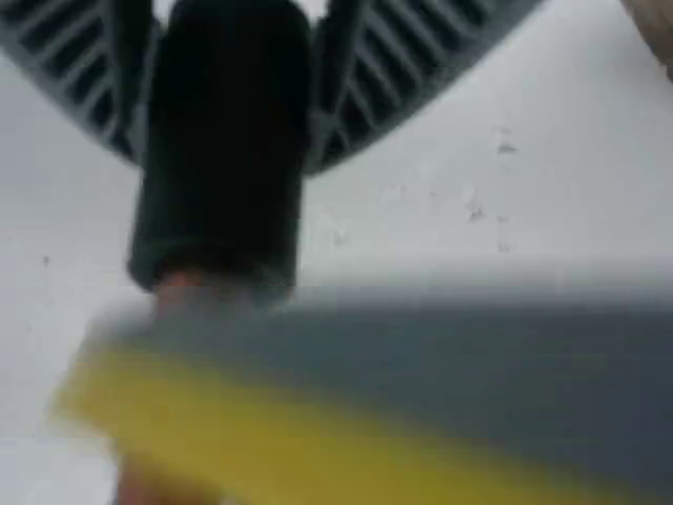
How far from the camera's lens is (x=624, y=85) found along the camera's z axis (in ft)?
0.90

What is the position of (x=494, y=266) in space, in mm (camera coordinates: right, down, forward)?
(84, 11, 245)

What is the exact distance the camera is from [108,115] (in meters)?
0.06

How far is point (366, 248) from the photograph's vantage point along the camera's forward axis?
257mm

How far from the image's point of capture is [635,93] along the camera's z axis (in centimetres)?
27.4

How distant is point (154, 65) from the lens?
62 mm

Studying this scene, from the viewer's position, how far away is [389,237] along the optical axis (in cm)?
25.9

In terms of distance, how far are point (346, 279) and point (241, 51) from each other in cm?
19.4

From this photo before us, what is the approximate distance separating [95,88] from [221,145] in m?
0.02

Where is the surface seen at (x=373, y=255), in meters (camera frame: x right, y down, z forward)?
(0.023, 0.005, 0.254)

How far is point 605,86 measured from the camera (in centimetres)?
27.8

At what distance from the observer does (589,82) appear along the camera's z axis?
279 mm
